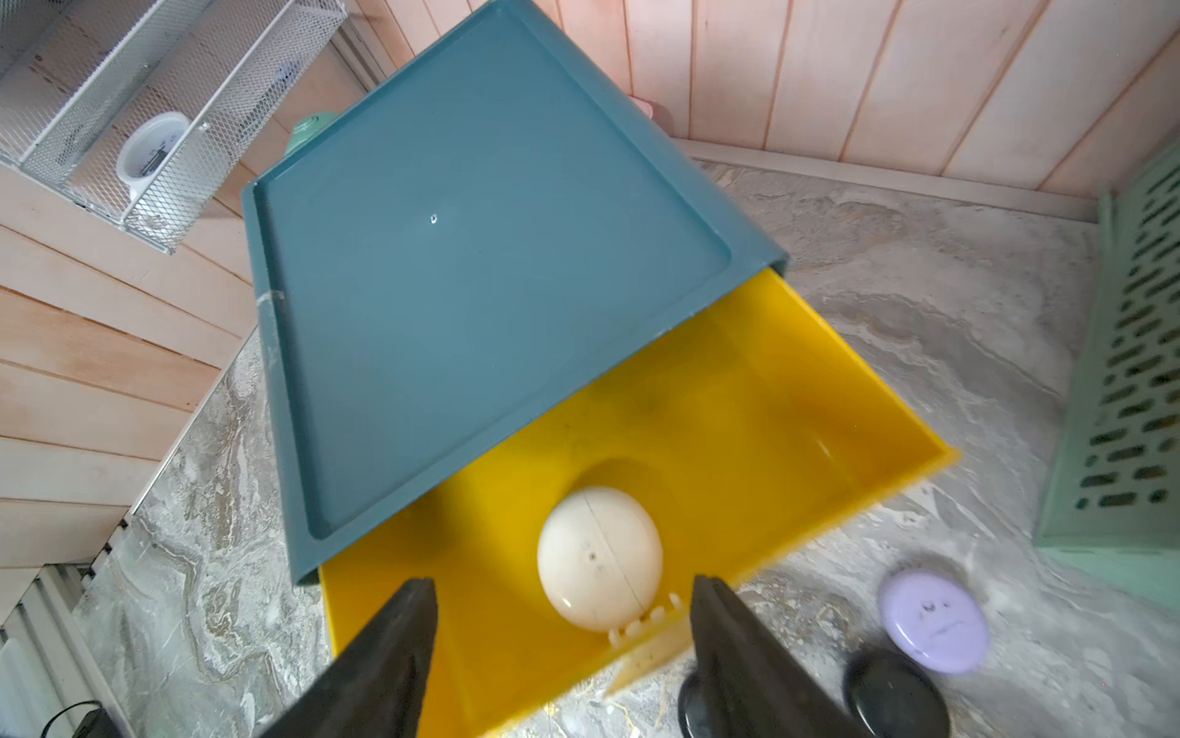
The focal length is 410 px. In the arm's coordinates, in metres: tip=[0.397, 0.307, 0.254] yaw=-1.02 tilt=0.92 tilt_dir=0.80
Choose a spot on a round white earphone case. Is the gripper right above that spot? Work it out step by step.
Round white earphone case: at (598, 556)
Going straight down, the gripper lands at: (611, 588)
Offset right in the picture ≈ -0.005 m
Offset up in the picture ≈ 0.009 m
Picture right, in the arm's axes = (cos(yaw), sin(yaw)) = (cos(-1.02), sin(-1.02)) = (0.523, -0.852)
Picture up, in the arm's axes = (-sin(yaw), cos(yaw)) = (0.852, 0.523)
Move = offset right * picture right + offset up * picture up = -0.005 * (0.523, -0.852) + 0.009 * (0.852, 0.523) = (0.005, 0.009) m
Goal = tip + move = (0.397, 0.307) + (0.005, 0.009) = (0.402, 0.316) m
Length of the move = sqrt(0.005^2 + 0.009^2) = 0.010 m
Lined up (within 0.02 m)? 0.010 < 0.02, so yes
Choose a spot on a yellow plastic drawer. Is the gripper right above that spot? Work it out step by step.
Yellow plastic drawer: at (765, 416)
Going straight down, the gripper lands at: (611, 588)
Offset right in the picture ≈ 0.057 m
Offset up in the picture ≈ 0.055 m
Picture right, in the arm's axes = (cos(yaw), sin(yaw)) = (cos(-1.02), sin(-1.02)) = (0.523, -0.852)
Picture up, in the arm's axes = (-sin(yaw), cos(yaw)) = (0.852, 0.523)
Move = offset right * picture right + offset up * picture up = 0.057 * (0.523, -0.852) + 0.055 * (0.852, 0.523) = (0.077, -0.020) m
Goal = tip + move = (0.397, 0.307) + (0.077, -0.020) = (0.474, 0.287) m
Length of the move = sqrt(0.077^2 + (-0.020)^2) = 0.080 m
Lined up (within 0.02 m)? 0.080 >= 0.02, so no
